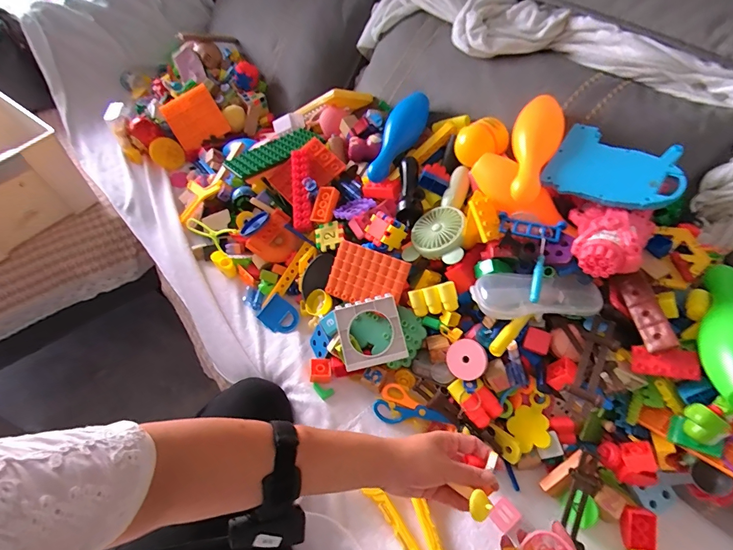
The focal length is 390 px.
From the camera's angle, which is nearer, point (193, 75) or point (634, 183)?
point (634, 183)

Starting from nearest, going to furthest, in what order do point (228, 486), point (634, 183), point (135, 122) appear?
point (228, 486) → point (634, 183) → point (135, 122)

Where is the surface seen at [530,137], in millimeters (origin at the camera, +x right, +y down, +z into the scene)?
(227, -190, 542)

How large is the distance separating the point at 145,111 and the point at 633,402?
3.975 feet

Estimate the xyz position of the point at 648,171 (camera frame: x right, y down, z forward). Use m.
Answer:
(0.348, -0.128, 0.484)

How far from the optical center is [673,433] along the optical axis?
466 mm

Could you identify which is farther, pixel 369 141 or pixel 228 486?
pixel 369 141

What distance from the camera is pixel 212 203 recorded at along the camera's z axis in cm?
80.3

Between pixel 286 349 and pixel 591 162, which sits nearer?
pixel 591 162

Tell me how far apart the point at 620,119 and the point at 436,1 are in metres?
0.438

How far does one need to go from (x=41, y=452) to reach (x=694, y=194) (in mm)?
782

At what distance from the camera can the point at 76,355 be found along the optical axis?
3.418 feet

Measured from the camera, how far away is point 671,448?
473mm

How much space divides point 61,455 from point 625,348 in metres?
0.573

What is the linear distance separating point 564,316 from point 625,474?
8.09 inches

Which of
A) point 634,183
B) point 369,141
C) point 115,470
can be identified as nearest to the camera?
point 115,470

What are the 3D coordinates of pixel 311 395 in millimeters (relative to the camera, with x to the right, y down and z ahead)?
(-85, 187, 611)

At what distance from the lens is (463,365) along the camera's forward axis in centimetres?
55.2

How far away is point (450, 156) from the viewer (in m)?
0.673

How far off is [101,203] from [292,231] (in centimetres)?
50.1

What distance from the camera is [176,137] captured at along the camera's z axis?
1027 millimetres

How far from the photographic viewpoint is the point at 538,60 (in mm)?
655

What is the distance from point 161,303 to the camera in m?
1.058
